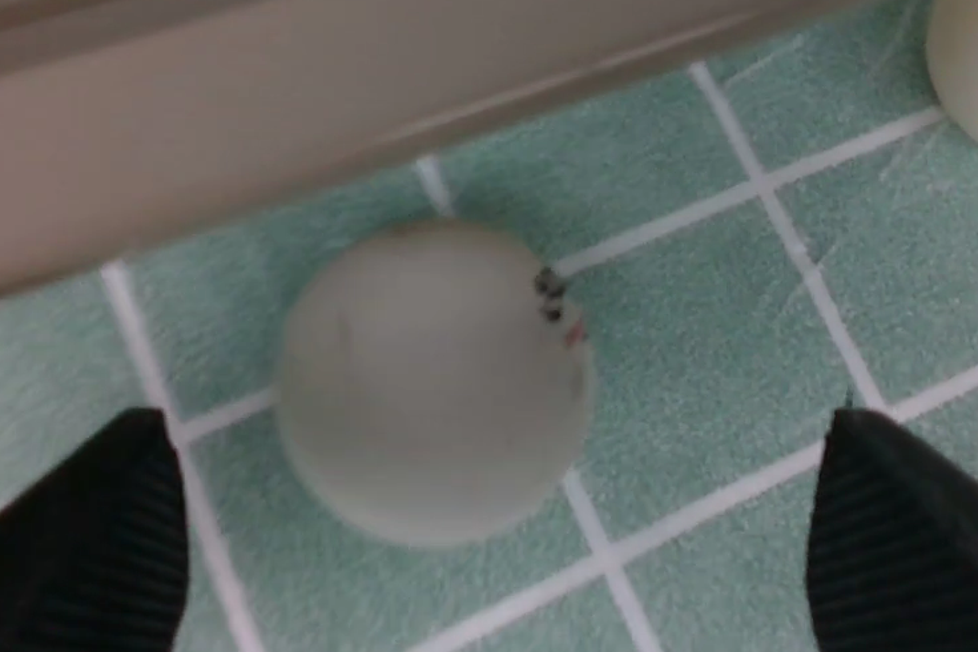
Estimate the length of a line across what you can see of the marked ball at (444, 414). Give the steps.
True span ~ 3.9 cm
Endpoints: (370, 237), (495, 535)
Span in the image = sqrt((495 - 370)**2 + (535 - 237)**2) = 323 px
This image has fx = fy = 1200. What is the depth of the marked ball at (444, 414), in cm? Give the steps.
Distance = focal length * true span / span in the image = 1200 * 3.9 / 323 = 14.5 cm
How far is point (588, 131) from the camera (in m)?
0.186
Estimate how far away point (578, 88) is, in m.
0.091
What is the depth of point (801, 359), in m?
0.179
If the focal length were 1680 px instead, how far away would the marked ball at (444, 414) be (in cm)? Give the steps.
Distance = focal length * true span / span in the image = 1680 * 3.9 / 323 = 20.3 cm
